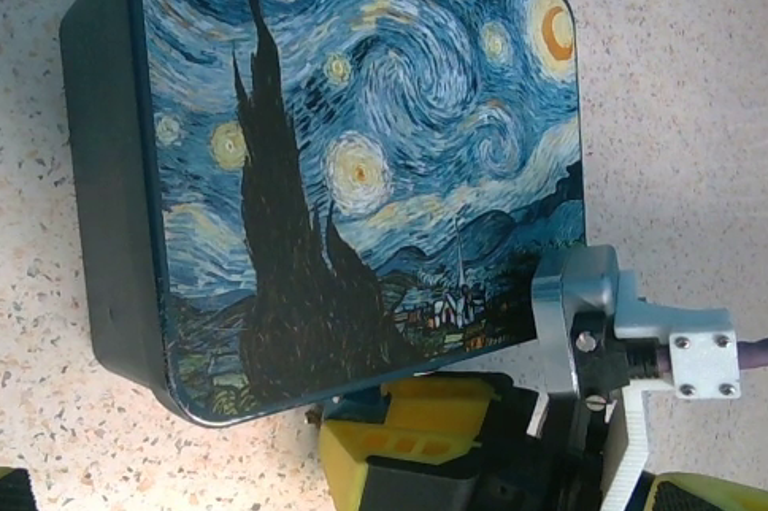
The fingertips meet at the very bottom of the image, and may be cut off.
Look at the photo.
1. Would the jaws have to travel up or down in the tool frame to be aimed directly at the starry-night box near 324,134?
up
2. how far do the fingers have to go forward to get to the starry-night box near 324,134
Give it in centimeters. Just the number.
9.9
